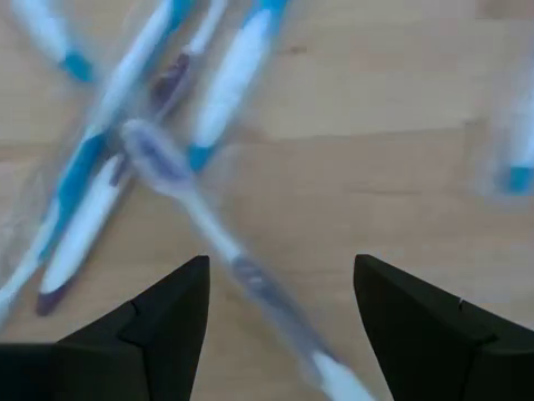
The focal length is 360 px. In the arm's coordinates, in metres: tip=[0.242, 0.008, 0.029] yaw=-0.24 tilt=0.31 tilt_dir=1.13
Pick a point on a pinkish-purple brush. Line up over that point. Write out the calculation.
Pinkish-purple brush: pixel (220, 241)
Where the gripper would land: (262, 241)
Offset right in the image: about -0.019 m
Offset up in the image: about 0.001 m
Image right, in the arm's axes = (cos(yaw), sin(yaw)) = (cos(-0.24), sin(-0.24)) = (0.971, -0.238)
Image up, in the arm's axes = (-sin(yaw), cos(yaw)) = (0.238, 0.971)
Move = offset right * image right + offset up * image up = -0.019 * (0.971, -0.238) + 0.001 * (0.238, 0.971) = (-0.018, 0.005) m
Target = tip + move = (0.242, 0.008) + (-0.018, 0.005) = (0.224, 0.013) m
Length of the move = sqrt((-0.018)^2 + 0.005^2) = 0.019 m
Lined up already (within 0.02 m)? 0.019 < 0.02, so yes
